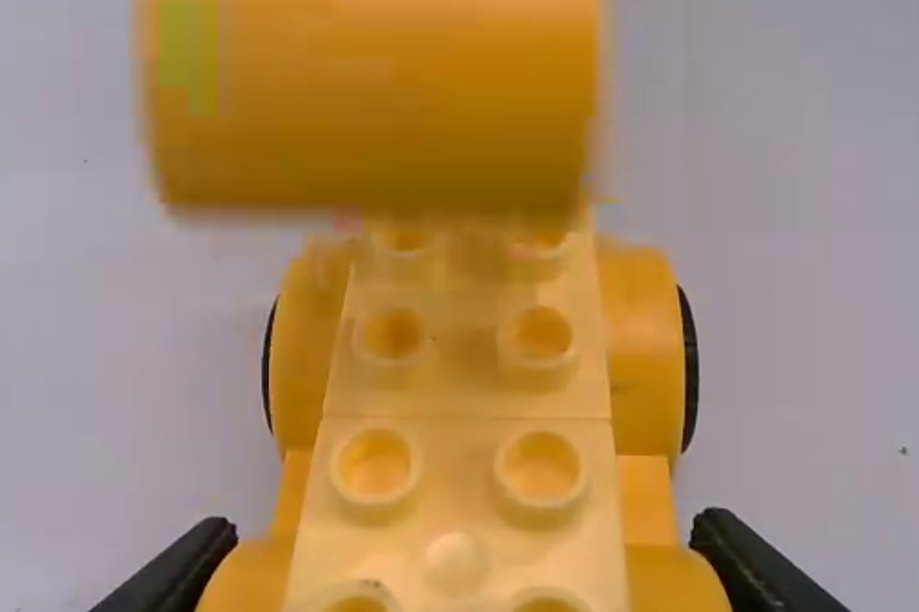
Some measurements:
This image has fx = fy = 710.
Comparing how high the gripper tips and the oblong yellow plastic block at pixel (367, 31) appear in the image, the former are lower.
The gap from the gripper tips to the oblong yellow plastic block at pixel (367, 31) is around 3 in.
